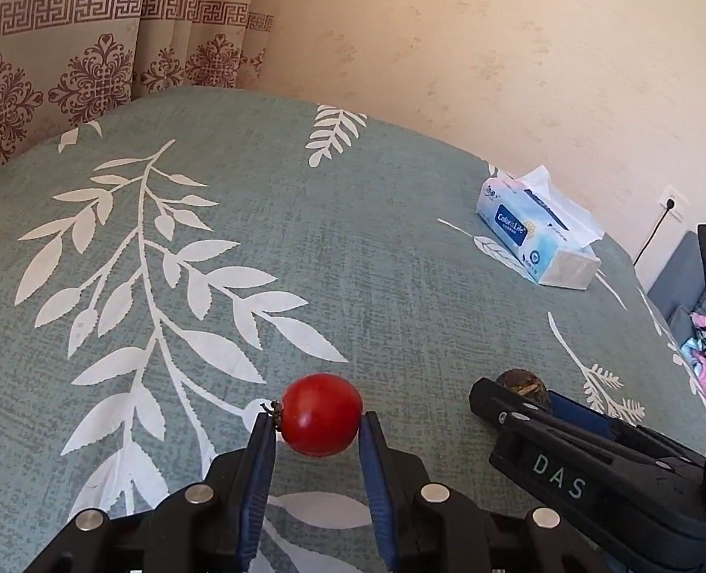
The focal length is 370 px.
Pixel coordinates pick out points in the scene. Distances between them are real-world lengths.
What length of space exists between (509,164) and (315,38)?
679 millimetres

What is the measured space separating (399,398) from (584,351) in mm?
190

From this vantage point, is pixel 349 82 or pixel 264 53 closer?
pixel 264 53

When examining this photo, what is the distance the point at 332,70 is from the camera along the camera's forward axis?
92.2 cm

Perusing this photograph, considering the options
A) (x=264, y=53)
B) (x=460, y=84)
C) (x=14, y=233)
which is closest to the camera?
(x=14, y=233)

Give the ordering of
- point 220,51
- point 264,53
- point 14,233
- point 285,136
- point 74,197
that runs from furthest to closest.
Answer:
point 264,53
point 220,51
point 285,136
point 74,197
point 14,233

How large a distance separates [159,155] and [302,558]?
1.038 ft

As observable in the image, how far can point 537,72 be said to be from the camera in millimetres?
873

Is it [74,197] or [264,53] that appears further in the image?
[264,53]

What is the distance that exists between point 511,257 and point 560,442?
0.263 meters

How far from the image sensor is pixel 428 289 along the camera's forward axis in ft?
0.807

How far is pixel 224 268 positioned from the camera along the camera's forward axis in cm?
20.2

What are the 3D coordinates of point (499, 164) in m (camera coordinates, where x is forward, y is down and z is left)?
(1.056, -0.389, -0.459)

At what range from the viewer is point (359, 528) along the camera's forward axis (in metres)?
0.119

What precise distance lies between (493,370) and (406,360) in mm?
61

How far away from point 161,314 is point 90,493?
0.094 meters

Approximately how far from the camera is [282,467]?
128mm

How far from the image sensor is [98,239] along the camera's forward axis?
7.17 inches

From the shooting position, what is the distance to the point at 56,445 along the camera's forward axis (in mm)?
97

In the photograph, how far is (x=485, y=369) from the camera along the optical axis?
209 millimetres

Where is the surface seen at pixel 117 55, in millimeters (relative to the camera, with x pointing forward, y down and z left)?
(335, -310, 285)

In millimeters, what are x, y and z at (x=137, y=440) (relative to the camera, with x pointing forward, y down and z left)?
(115, 58, 82)
